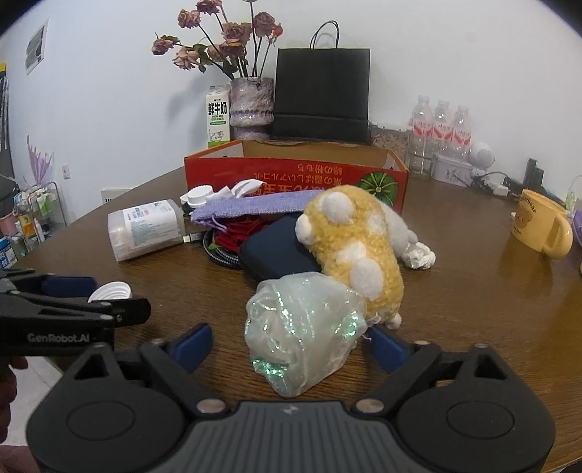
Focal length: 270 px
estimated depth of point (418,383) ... 2.7 in
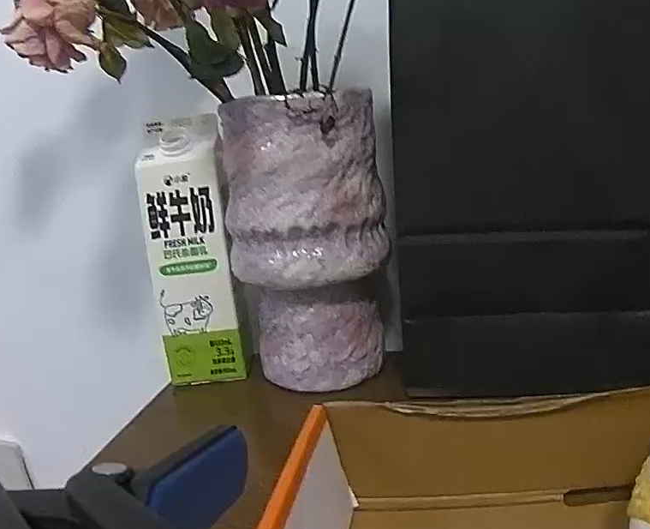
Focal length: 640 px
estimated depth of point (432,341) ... 19.0 in
